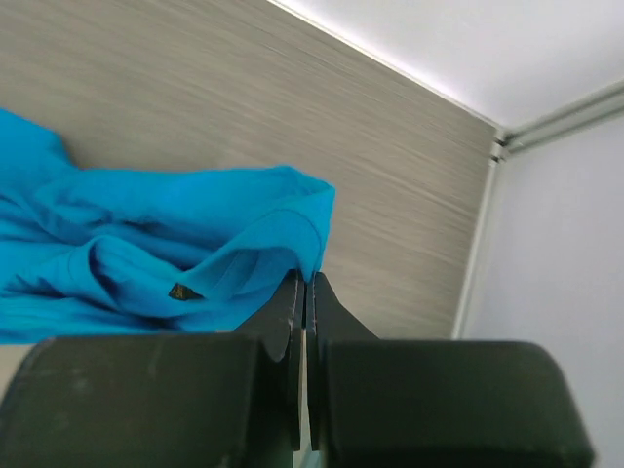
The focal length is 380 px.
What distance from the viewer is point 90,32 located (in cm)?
40.2

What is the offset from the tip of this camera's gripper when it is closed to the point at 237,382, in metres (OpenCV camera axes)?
(-0.004, -0.004, -0.115)

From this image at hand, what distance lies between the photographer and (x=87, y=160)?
0.39 metres

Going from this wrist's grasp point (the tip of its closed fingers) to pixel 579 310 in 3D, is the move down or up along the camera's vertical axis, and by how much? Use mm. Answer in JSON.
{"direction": "down", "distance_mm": 68}

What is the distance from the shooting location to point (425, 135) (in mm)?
528

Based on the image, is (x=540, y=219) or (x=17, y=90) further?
(x=540, y=219)

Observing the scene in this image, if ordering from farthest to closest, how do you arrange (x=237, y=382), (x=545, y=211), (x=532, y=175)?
1. (x=532, y=175)
2. (x=545, y=211)
3. (x=237, y=382)

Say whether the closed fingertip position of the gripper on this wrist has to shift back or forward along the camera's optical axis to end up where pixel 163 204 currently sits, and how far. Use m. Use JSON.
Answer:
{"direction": "forward", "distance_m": 0.140}

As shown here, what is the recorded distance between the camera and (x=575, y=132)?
0.51 metres

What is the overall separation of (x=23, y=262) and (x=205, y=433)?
1.087 feet

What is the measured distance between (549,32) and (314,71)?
10.62 inches

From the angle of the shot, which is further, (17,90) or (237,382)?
(17,90)

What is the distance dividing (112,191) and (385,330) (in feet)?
1.11

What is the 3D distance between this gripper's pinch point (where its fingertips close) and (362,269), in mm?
330

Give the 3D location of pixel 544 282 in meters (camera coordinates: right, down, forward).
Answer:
(0.289, 0.061, 0.473)

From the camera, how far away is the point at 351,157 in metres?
0.49

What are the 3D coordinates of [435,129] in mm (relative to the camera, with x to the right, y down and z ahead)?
(171, -147, 535)

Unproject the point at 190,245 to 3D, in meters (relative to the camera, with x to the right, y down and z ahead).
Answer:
(-0.095, 0.009, 0.294)

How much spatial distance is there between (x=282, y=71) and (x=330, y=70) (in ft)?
0.21

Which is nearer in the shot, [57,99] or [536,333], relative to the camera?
[57,99]

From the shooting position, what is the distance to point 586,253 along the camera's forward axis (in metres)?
0.44

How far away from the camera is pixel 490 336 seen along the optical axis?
0.51 meters

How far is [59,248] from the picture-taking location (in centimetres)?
29.8

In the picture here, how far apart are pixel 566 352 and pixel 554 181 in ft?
0.75

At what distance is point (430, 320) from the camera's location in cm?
49.6

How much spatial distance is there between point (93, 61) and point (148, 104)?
0.226 feet

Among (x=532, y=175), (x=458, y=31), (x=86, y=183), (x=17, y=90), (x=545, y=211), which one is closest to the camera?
(x=86, y=183)
